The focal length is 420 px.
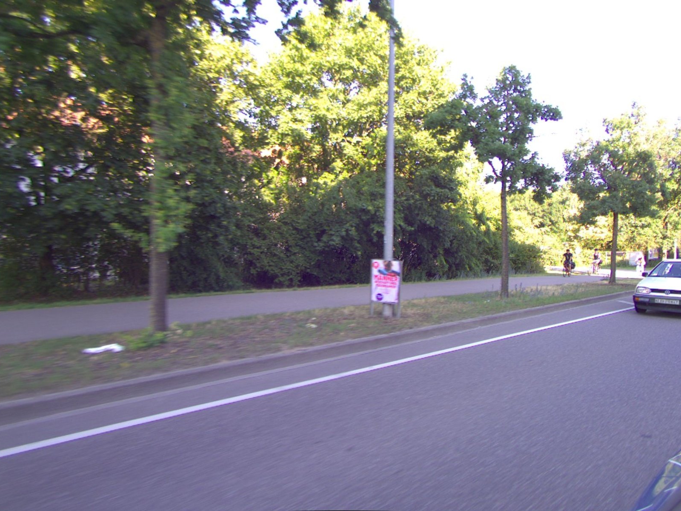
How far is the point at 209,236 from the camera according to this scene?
40.7 feet

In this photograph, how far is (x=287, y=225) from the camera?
1705 centimetres

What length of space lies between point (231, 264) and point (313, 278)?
4252mm

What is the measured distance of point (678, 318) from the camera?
956cm

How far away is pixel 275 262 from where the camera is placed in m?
16.8

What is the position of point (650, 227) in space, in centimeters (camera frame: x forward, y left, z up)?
(2397, -1764, 156)

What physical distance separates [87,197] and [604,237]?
59556 mm

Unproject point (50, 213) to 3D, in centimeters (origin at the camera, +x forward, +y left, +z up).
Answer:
(932, 637, 88)

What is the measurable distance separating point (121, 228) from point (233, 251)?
432 inches

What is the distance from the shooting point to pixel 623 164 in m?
19.2

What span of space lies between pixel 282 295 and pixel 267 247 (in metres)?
5.97

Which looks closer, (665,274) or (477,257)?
(665,274)

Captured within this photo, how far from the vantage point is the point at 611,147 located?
59.2 ft

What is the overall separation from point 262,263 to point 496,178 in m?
9.11

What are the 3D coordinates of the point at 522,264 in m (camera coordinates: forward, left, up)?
(29.78, -12.83, -0.61)

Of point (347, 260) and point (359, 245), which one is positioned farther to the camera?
point (347, 260)

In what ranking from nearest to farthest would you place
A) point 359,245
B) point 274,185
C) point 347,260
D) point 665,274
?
point 665,274 → point 359,245 → point 274,185 → point 347,260

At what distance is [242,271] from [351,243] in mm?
5820

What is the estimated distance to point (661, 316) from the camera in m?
9.96

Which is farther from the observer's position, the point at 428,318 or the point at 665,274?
the point at 665,274

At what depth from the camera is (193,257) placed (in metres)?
15.3

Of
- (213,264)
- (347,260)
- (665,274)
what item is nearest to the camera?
(665,274)

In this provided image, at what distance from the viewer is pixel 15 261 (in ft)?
48.0
